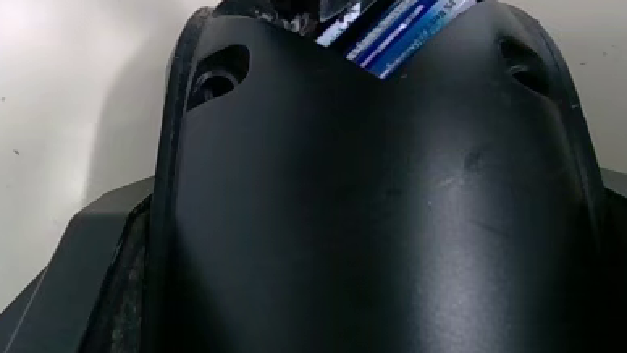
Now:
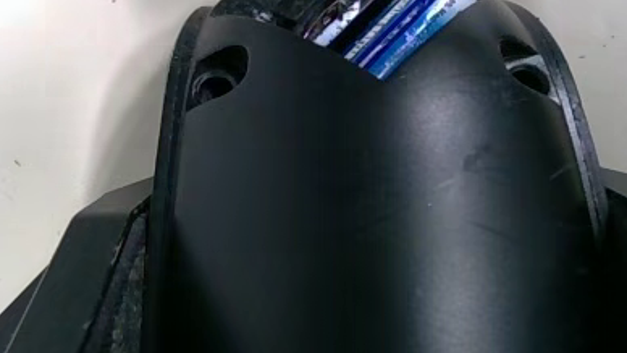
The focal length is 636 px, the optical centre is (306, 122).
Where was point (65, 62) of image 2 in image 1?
[68, 54]
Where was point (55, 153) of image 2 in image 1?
[54, 141]
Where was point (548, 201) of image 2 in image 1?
on the gripper
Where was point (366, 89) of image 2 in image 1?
moved
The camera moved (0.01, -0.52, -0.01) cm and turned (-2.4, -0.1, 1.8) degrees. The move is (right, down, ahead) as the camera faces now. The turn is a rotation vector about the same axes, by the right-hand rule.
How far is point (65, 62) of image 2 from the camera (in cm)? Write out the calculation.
In image 1: (68, 54)
Lens distortion: small
Without the rotation = (68, 54) rotated by (2.4, 0.1, -1.8) degrees = (66, 35)
Shift in y = 35 - 62 = -27 px
Pixels from centre = 35 - 122 = -87 px
Depth = (focal length × move down - pixels from centre × move ahead) / shift = (636 × (-0.52) - (-87) × (-0.01)) / (-27) = (-330.72 - 0.87) / (-27) = -331.59 / (-27) = 12.3 cm
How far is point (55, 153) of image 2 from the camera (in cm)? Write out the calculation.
In image 1: (54, 141)
Lens distortion: small
Without the rotation = (54, 141) rotated by (2.4, 0.1, -1.8) degrees = (56, 122)
Shift in y = 122 - 153 = -31 px
Pixels from centre = 122 - 122 = 0 px
Depth = (focal length × move down - pixels from centre × move ahead) / shift = (636 × (-0.52) - 0 × (-0.01)) / (-31) = (-330.72 - 0) / (-31) = -330.72 / (-31) = 10.7 cm
